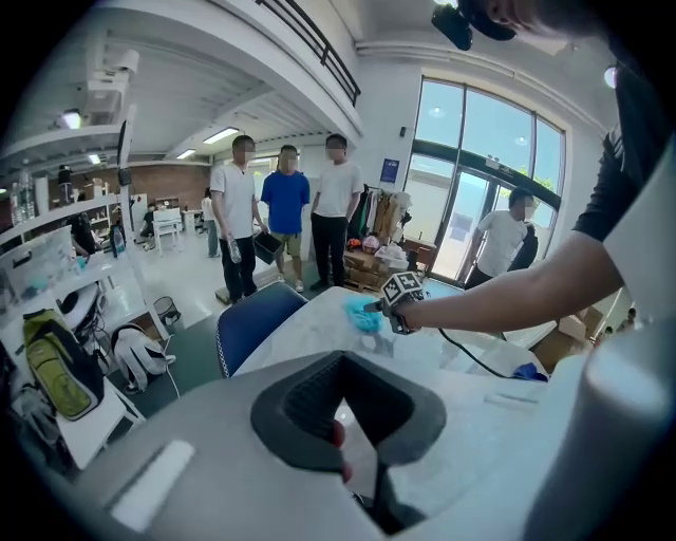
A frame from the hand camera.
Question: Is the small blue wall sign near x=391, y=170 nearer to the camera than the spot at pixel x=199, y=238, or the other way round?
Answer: the small blue wall sign near x=391, y=170

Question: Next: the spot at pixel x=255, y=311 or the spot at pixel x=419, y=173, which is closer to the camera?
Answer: the spot at pixel x=255, y=311

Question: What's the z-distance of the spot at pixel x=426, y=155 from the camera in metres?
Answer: 2.4 meters

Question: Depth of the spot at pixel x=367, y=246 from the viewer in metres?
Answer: 2.3 meters

